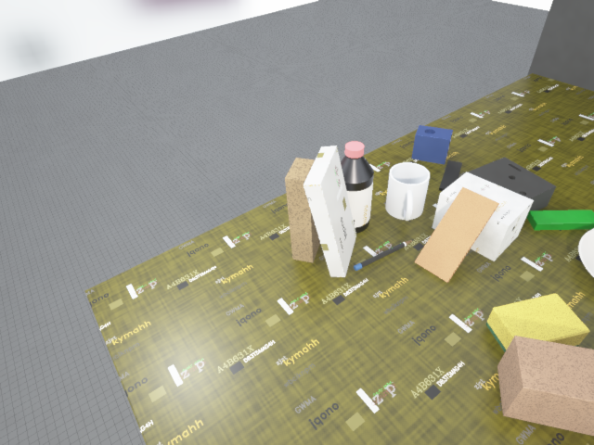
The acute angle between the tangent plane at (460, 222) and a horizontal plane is 41°.
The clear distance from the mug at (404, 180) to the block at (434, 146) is 137 millimetres.
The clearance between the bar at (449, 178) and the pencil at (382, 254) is 161 millimetres.
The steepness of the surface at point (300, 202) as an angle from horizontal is 90°.
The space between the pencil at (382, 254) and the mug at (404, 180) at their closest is 34 millimetres.
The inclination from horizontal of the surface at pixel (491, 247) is 90°.
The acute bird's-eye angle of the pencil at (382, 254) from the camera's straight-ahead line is 64°.
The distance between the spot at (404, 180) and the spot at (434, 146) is 146 millimetres.
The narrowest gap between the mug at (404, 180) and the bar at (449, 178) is 57 millimetres.
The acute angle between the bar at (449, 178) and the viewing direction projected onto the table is 28°.
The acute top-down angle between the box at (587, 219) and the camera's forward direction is 85°.
